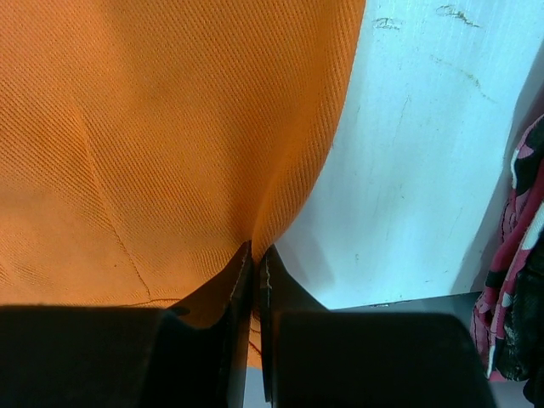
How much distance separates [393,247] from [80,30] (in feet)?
0.539

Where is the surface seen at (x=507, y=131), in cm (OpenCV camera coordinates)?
(9.7, -3.2, 13.5)

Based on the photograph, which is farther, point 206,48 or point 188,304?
point 206,48

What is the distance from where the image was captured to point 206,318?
0.222ft

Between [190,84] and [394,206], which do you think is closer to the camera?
[190,84]

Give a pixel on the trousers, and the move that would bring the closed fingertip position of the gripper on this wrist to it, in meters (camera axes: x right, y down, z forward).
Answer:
(170,127), offset (-0.030, -0.045, -0.032)

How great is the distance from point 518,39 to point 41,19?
15.2 centimetres

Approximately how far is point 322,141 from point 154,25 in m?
0.063

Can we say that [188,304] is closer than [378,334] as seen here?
No

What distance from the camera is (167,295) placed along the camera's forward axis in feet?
0.544

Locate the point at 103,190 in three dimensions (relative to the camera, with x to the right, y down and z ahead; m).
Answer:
(-0.065, -0.007, 0.127)

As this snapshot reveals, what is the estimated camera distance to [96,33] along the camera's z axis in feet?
0.326

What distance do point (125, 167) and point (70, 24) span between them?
0.047 m

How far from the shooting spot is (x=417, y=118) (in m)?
0.129

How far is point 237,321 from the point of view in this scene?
9.0 cm

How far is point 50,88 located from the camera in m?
0.107

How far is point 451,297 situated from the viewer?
21.3 centimetres

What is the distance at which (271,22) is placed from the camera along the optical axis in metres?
0.101
